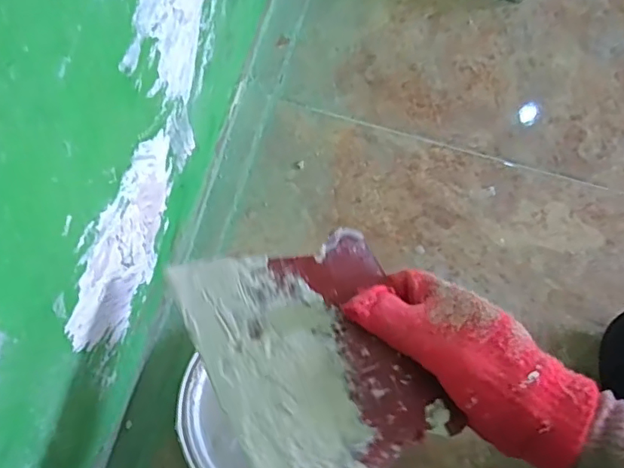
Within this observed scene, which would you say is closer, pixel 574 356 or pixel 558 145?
pixel 574 356

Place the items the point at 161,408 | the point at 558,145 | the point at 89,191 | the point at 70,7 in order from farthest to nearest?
the point at 558,145 > the point at 161,408 > the point at 89,191 > the point at 70,7

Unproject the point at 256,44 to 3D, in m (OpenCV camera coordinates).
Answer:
(-0.061, -0.204, 0.600)

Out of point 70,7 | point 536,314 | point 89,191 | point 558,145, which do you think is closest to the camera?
point 70,7

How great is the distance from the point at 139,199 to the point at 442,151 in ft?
1.107

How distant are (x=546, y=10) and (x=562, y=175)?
20.4cm

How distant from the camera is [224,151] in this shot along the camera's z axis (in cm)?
55.4

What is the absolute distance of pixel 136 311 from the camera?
0.413 m

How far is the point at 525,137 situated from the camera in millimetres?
588

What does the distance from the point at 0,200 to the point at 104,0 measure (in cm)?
10.3

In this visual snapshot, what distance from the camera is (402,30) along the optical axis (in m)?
0.627

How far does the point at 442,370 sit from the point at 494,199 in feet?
0.973

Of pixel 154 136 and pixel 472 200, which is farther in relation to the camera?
pixel 472 200

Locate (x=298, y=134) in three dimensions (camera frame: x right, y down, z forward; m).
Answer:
(-0.015, -0.101, 0.572)

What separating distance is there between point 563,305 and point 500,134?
7.22 inches

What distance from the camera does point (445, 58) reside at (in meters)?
0.616

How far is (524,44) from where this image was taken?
0.629m

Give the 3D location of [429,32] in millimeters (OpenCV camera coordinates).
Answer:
(129, -222, 628)

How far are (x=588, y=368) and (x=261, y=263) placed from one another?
0.339 m

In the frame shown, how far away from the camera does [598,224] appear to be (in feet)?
1.845

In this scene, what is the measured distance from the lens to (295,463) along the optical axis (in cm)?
29.2

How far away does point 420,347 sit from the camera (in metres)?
0.313

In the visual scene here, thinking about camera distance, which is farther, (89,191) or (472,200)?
(472,200)
